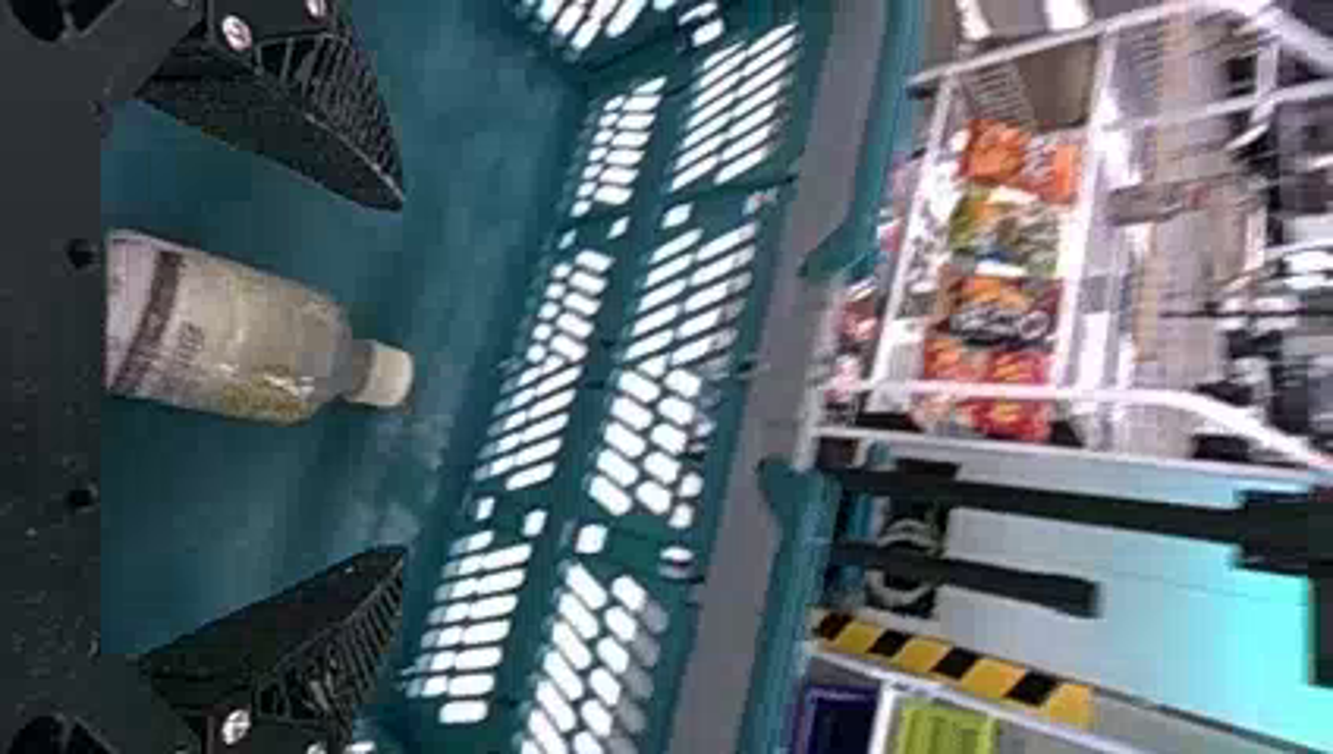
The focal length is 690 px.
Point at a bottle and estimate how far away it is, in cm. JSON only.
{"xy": [253, 344], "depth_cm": 28.0}
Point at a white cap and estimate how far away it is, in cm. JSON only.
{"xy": [385, 387], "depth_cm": 35.4}
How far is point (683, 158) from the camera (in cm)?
37.5
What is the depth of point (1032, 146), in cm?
136.2
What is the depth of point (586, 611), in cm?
30.8
